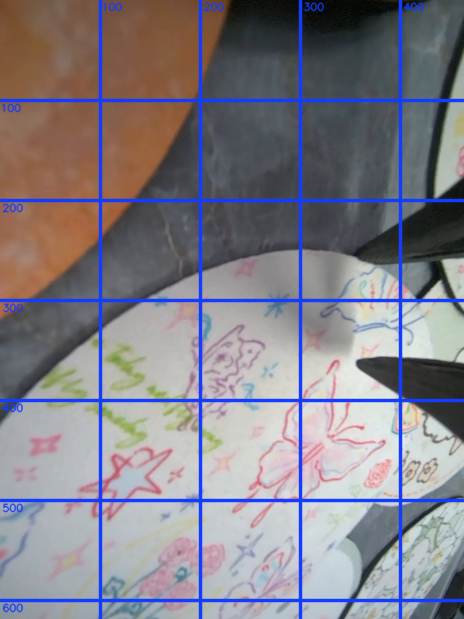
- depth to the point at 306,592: 0.147m
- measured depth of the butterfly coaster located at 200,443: 0.084m
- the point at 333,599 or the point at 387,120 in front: the point at 387,120
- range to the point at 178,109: 0.054m
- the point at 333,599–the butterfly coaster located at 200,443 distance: 0.183m
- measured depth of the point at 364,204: 0.088m
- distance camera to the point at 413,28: 0.078m
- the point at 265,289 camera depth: 0.079m
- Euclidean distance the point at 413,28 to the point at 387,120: 0.024m
